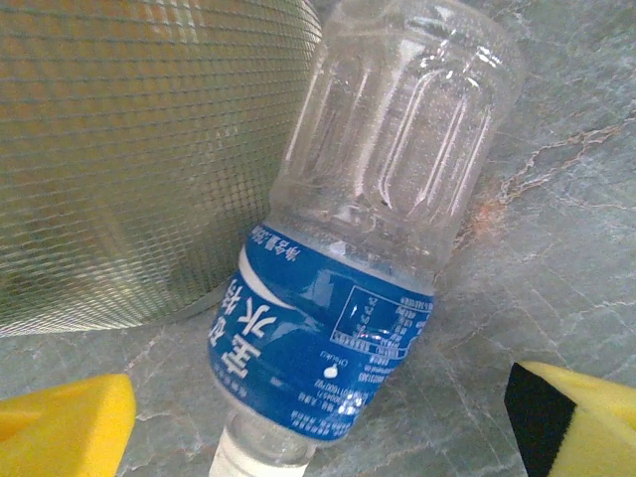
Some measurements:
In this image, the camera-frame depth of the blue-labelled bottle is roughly ten centimetres.
